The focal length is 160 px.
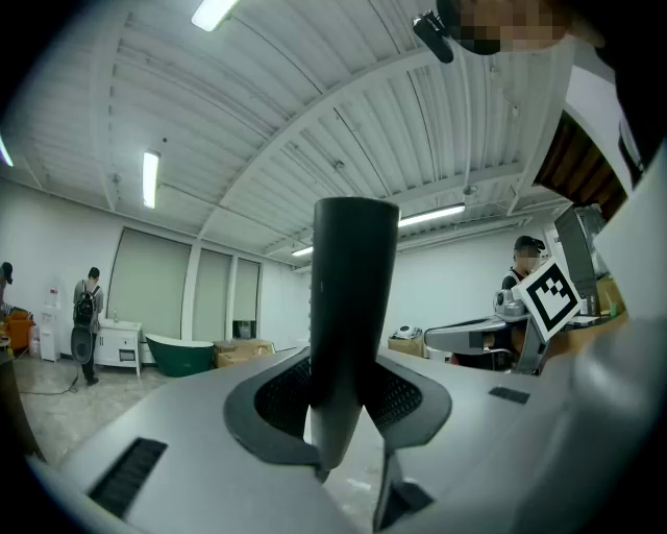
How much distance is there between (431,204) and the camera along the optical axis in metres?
2.443

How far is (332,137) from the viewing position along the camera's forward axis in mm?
1394

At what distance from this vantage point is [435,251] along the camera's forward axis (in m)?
3.172

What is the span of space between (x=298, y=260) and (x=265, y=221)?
2190 mm

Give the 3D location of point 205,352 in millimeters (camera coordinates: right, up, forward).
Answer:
(-2357, -1594, 2214)

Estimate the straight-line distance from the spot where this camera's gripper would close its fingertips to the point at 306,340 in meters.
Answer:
4.395

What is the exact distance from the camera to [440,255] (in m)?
3.099

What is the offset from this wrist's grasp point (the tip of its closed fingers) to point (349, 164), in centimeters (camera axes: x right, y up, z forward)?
(19.7, 132.7, 164.3)

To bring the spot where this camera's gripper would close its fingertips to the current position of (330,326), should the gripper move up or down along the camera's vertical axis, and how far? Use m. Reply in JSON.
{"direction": "up", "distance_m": 0.024}

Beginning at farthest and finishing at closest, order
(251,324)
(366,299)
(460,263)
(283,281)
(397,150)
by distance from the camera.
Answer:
(283,281) → (251,324) → (460,263) → (397,150) → (366,299)

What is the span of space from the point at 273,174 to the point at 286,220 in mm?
1160

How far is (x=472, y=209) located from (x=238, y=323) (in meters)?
5.833

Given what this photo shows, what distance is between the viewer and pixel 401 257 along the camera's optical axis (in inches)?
141.77

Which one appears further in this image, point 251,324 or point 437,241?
point 251,324

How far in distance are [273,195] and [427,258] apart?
3.361 metres

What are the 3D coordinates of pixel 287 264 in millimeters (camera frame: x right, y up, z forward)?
(-1512, 55, 5024)

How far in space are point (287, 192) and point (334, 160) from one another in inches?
34.66

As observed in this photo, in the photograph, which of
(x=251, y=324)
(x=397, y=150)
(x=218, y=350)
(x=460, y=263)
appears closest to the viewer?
(x=397, y=150)

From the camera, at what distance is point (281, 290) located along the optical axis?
4.658 meters

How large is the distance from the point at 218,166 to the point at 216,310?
3053mm

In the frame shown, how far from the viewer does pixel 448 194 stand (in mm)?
2128

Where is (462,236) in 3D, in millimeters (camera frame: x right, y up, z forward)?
(2702, 627, 2719)

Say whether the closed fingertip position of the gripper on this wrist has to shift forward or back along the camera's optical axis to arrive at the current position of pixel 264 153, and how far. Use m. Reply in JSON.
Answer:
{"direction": "forward", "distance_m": 1.229}

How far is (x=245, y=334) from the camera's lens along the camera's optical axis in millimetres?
3600

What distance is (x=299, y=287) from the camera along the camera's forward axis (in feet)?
17.266

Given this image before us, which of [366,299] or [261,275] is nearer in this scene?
[366,299]

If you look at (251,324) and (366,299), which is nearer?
(366,299)
